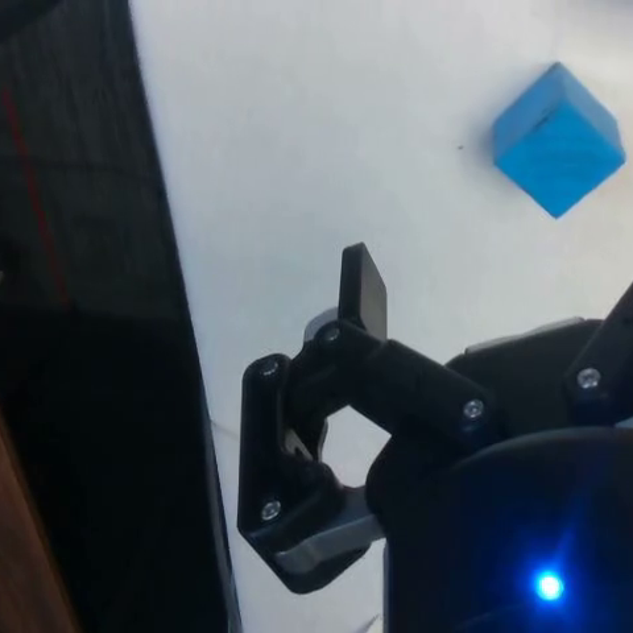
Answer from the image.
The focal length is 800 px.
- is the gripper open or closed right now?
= it looks open
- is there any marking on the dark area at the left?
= yes, there's a thin red line running down it.
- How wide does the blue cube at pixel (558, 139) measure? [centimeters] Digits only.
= 6.7
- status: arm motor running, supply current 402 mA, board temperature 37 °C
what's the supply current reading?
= the supply current is 402 mA.
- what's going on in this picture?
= a black robot gripper with a glowing blue light is over a white surface with a blue cube on it, next to a dark area on the left.
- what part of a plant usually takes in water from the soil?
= the roots usually take in water from the soil.
